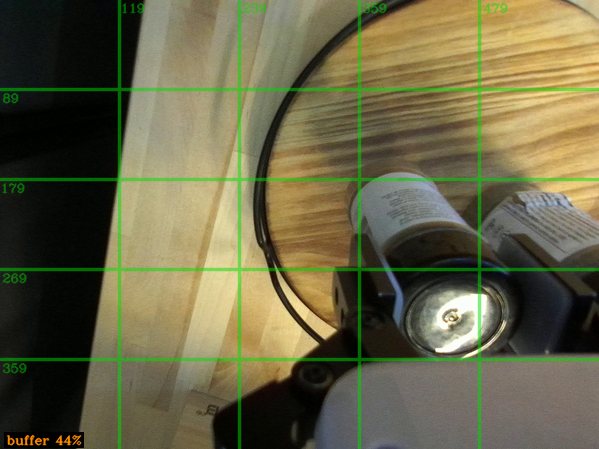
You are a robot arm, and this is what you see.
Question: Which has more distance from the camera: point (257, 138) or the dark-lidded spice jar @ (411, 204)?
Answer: Point (257, 138)

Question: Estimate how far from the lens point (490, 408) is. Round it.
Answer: Roughly 0.07 m

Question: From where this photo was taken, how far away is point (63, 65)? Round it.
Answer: Roughly 0.47 m

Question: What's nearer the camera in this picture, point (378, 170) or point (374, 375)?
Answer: Point (374, 375)

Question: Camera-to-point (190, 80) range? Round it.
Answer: Roughly 0.27 m

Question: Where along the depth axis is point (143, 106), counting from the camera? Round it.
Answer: Roughly 0.28 m

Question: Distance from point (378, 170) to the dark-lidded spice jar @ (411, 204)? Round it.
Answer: Roughly 0.06 m

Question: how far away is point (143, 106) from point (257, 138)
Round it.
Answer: Roughly 0.08 m

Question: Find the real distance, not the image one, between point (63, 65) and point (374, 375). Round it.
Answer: Roughly 0.52 m

